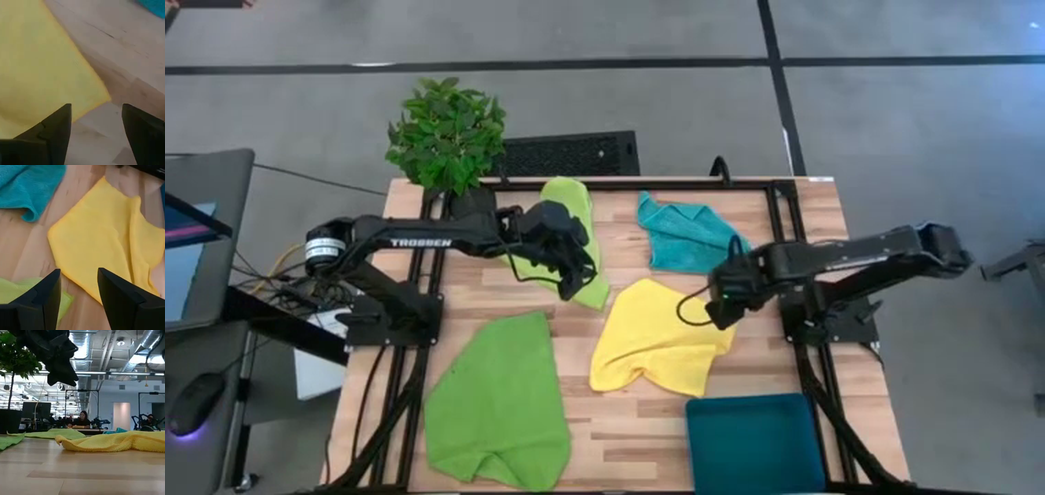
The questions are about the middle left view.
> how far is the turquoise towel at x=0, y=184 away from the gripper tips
I'd put it at 28.7 centimeters.
